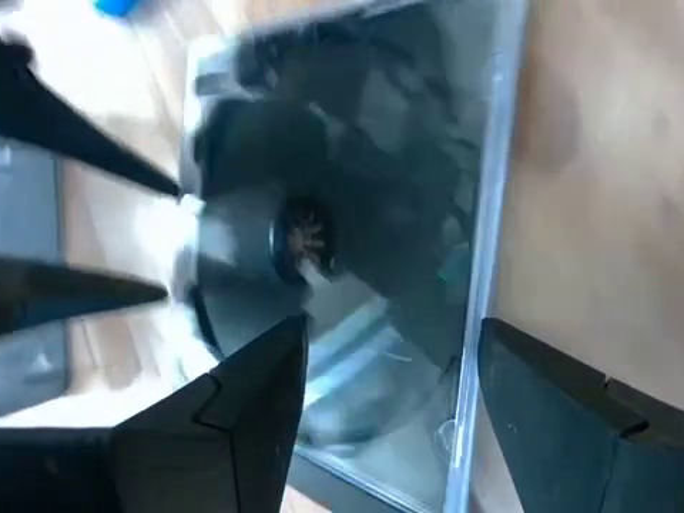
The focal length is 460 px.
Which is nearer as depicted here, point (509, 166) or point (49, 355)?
point (509, 166)

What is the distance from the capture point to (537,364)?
79 mm

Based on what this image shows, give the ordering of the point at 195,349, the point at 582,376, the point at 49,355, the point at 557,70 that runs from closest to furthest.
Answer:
the point at 582,376 → the point at 557,70 → the point at 195,349 → the point at 49,355

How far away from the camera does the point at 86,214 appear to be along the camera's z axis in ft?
0.898

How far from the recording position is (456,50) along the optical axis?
11.6 cm

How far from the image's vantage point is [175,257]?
204mm

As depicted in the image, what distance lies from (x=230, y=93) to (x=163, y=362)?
12.5cm

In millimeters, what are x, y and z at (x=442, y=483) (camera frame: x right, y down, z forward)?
(27, 60, 120)

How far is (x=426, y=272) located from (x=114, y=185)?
0.644 feet

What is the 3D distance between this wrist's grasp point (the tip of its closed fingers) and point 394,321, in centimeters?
2.0

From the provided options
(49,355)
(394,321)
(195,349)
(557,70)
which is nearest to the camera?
(557,70)

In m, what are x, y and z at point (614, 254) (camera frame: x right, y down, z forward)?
(0.057, 0.000, 0.094)

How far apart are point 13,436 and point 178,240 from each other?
171mm

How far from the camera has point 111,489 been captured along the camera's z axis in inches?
1.37

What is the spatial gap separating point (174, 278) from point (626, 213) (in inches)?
6.90

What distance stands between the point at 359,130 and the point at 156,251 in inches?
5.10

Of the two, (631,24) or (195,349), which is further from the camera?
(195,349)

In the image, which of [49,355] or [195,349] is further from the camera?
[49,355]

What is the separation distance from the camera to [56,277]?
16.8 centimetres

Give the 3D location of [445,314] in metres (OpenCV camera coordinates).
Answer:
(0.027, 0.015, 0.118)

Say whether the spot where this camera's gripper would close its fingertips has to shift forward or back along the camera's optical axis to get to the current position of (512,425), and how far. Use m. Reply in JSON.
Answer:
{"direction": "back", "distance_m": 0.023}

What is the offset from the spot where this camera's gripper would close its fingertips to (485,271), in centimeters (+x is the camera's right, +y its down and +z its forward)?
(2.1, -1.7, 0.3)

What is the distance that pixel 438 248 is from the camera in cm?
12.0

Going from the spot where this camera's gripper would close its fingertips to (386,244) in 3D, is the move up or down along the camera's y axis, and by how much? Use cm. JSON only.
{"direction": "up", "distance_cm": 2.4}

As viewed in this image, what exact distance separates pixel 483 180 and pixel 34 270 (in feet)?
0.513

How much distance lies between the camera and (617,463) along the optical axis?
2.31 inches

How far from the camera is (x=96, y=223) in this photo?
0.265m
